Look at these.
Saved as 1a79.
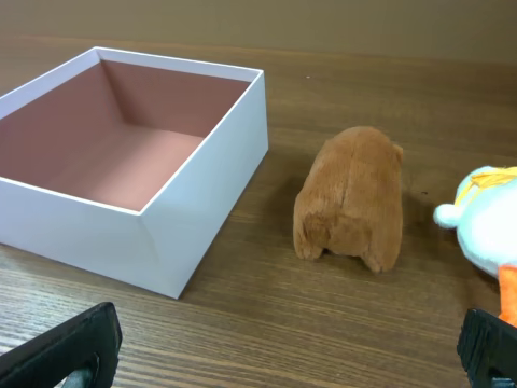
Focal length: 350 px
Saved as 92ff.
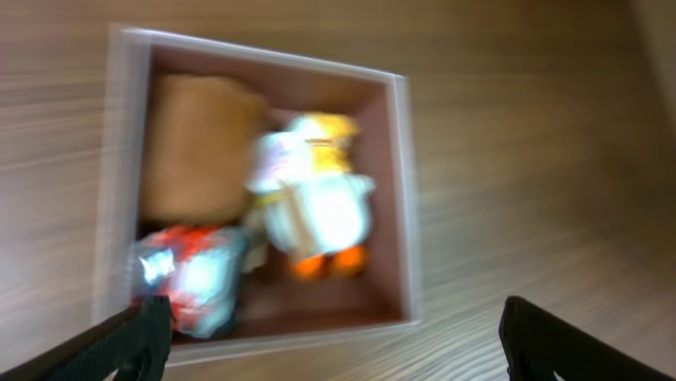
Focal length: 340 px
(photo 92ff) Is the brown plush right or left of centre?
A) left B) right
A
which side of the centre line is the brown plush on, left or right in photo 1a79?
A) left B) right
B
